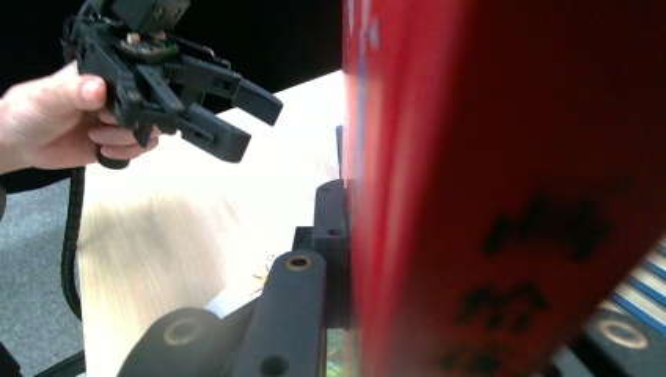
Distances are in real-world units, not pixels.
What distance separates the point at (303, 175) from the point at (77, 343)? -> A straight line from the point at (303, 175) to the point at (77, 343) would be 1002 millimetres long.
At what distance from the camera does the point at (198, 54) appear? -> The scene depth at the point at (198, 54) is 278 millimetres.
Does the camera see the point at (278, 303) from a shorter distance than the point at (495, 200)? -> no
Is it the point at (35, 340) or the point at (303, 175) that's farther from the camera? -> Of the point at (35, 340) and the point at (303, 175), the one with the larger depth is the point at (35, 340).
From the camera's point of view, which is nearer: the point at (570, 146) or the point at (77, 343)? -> Of the point at (570, 146) and the point at (77, 343), nearest the camera position is the point at (570, 146).
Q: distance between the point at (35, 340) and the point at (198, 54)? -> A string stretched from the point at (35, 340) to the point at (198, 54) would measure 1155 millimetres.
